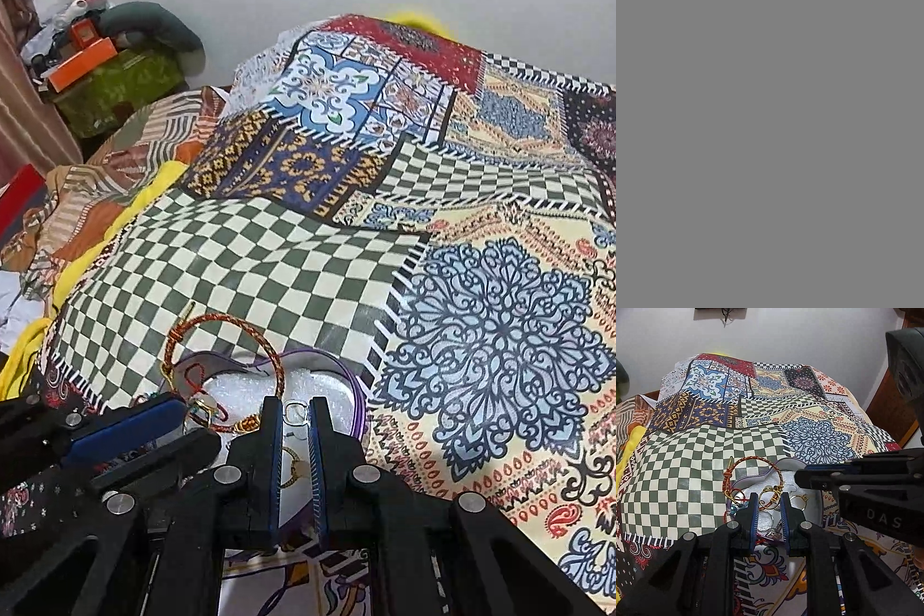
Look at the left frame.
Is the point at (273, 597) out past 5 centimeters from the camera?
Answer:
yes
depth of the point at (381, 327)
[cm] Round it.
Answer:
Looks like 17 centimeters.
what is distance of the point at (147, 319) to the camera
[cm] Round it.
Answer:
It's 20 centimeters away.
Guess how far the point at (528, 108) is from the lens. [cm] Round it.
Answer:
Maybe 36 centimeters.
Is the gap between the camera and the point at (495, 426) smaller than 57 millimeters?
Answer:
no
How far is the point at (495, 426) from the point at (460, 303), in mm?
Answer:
64 millimeters
